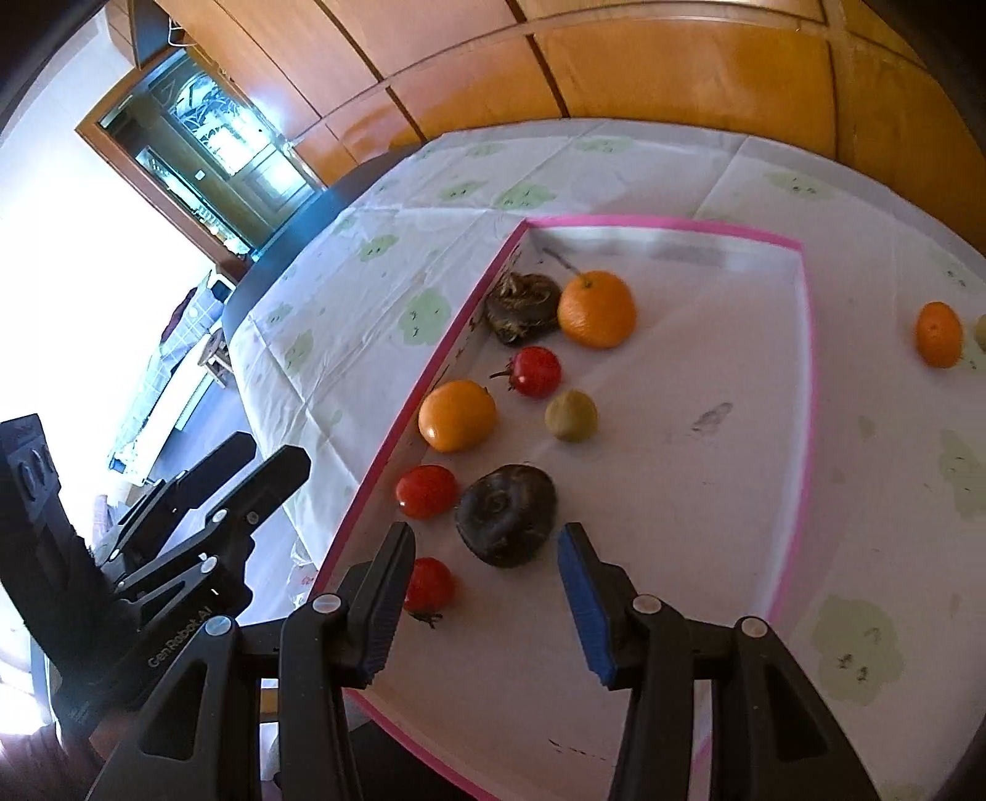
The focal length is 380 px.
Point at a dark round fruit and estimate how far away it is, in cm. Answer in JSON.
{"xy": [505, 516], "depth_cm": 14.8}
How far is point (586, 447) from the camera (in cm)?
17.2
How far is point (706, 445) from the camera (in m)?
0.15
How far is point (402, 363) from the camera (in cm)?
26.1
